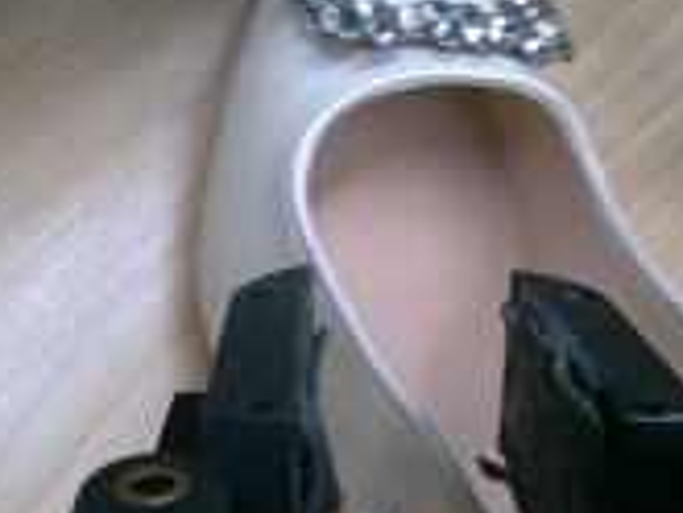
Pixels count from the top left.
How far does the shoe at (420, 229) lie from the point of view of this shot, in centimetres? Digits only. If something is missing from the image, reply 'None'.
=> 19.9
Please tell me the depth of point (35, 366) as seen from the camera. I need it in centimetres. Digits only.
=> 16.0
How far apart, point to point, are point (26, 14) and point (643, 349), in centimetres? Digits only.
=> 15.3
